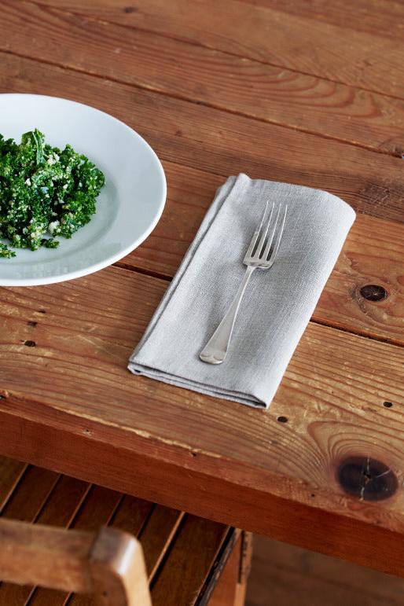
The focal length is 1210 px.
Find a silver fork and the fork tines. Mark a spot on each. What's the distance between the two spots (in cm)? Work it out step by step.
Silver fork: pixel (252, 263), depth ≈ 111.6 cm
Fork tines: pixel (266, 236), depth ≈ 114.3 cm
Offset across the image ≈ 3.0 cm
Depth offset = 114.3 - 111.6 = 2.7 cm
Straight-line distance = √(offset across the image² + depth offset²) = √(3.0² + 2.7²) = 4.0 cm
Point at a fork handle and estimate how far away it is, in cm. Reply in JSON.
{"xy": [225, 327], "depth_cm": 105.8}
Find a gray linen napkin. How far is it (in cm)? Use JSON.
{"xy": [262, 297], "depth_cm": 108.8}
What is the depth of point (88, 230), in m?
1.134
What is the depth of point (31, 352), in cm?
104.1
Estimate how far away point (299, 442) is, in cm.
99.3
